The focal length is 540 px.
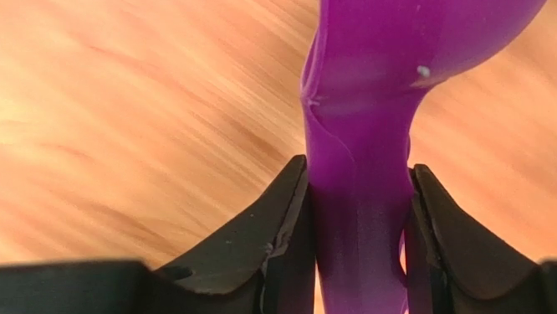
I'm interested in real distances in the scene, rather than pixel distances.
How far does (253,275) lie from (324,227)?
0.150ft

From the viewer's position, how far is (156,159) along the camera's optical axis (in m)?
0.319

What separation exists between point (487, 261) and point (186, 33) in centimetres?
23.5

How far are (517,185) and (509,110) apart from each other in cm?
4.4

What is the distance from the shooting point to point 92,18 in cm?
29.3

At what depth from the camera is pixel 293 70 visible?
0.280 m

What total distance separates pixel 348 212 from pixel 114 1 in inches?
8.61

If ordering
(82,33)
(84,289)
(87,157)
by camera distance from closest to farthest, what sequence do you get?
(84,289) → (82,33) → (87,157)

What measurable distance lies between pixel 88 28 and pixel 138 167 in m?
0.081

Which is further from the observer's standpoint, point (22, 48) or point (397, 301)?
point (22, 48)

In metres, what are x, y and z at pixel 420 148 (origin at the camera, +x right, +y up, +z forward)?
(0.076, 0.004, 0.282)

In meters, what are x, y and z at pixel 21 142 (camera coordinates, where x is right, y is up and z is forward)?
(-0.143, 0.009, 0.333)

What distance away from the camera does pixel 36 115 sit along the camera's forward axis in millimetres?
324

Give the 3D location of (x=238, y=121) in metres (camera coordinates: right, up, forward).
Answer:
(-0.020, 0.020, 0.299)

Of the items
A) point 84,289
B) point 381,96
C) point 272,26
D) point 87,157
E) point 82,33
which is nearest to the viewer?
point 84,289

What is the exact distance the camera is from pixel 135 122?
0.313 metres

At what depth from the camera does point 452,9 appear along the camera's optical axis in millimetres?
75

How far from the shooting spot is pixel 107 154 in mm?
325

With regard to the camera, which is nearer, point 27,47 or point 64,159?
point 27,47

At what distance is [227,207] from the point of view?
32.3cm

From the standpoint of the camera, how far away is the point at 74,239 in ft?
1.162

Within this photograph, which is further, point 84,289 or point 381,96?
point 381,96
